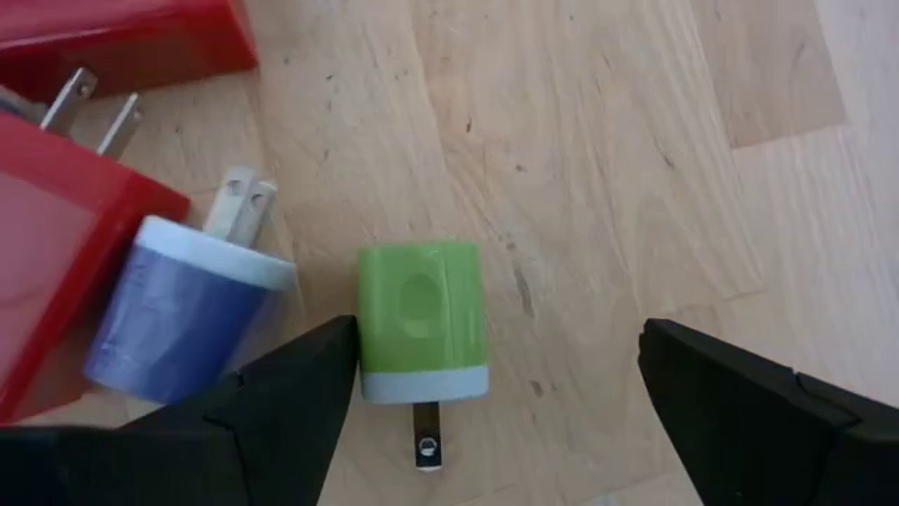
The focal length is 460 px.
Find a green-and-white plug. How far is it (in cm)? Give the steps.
Pixel: (422, 325)
Edges: (417, 243), (430, 469)
Size in pixels = sqrt((430 - 417)^2 + (469 - 243)^2) = 226 px
True size ≈ 5.3 cm
Distance from the camera = focal length * true size / size in pixels = 460 * 5.3 / 226 = 10.8 cm
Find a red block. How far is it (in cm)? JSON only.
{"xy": [56, 266], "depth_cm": 8.9}
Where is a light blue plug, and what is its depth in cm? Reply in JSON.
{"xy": [180, 308], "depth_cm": 9.0}
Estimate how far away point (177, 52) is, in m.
0.109
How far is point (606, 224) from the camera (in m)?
0.134
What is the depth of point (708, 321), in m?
0.137
